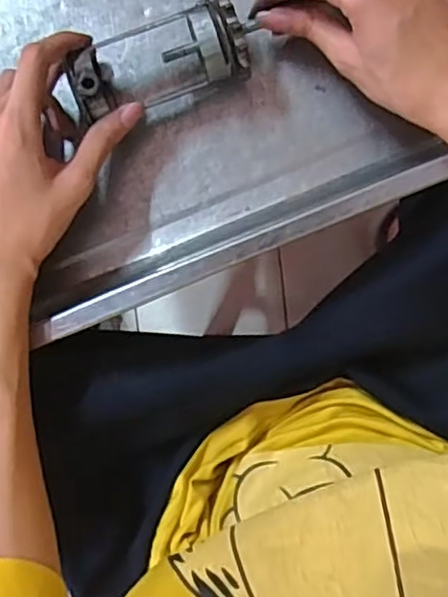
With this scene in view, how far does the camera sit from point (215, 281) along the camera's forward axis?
0.85 metres

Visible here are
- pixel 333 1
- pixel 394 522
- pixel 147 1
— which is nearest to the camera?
pixel 333 1

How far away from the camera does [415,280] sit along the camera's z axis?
0.44 m

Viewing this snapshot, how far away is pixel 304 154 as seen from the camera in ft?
1.38

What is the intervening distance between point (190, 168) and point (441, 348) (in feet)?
0.69

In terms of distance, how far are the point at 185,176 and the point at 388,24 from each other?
6.27 inches

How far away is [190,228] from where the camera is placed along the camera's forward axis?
428 millimetres

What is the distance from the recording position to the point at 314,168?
16.55 inches

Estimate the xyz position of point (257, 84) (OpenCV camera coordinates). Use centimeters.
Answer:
(2.3, -14.5, 42.1)

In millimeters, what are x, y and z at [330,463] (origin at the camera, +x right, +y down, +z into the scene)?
(72, 111, 441)

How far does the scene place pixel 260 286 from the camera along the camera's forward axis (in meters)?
0.86

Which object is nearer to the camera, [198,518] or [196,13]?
[196,13]

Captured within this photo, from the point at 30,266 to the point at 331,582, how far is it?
9.46 inches

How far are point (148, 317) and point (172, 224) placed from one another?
42.8 cm

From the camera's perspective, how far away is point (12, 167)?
13.74 inches

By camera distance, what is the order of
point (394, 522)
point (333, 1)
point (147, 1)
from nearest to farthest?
point (333, 1) → point (394, 522) → point (147, 1)

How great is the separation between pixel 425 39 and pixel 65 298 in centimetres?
27.4

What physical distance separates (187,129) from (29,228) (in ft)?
0.43

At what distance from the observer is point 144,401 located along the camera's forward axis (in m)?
0.44

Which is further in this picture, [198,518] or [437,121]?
[198,518]

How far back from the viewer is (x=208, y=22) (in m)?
0.36

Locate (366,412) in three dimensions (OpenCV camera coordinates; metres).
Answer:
(0.102, 0.081, 0.466)
